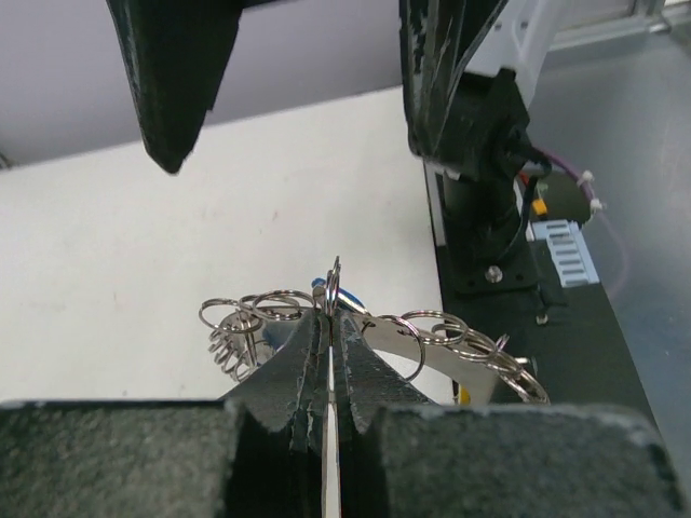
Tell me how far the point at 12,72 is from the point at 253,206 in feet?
1.34

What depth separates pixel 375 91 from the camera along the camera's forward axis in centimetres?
65.7

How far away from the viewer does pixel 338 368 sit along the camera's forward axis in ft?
0.31

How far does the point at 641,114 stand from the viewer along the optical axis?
0.49 meters

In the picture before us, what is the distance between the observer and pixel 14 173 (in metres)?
0.72

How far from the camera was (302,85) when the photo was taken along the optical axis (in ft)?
2.17

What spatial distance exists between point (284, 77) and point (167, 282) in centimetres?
33.5

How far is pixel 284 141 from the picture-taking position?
60.6 centimetres

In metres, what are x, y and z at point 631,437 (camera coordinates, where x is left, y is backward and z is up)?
(-0.020, -0.033, -0.013)

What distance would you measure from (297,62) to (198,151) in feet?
0.60

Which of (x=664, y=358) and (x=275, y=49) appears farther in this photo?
(x=275, y=49)

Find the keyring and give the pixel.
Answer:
(249, 315)

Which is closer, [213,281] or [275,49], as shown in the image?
[213,281]

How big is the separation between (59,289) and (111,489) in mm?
588

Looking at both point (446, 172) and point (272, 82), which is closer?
point (446, 172)

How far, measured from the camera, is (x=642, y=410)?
0.32 m

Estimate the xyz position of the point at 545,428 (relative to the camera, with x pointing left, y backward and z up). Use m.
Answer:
(-0.014, -0.033, -0.012)

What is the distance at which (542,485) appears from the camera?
1.20 inches
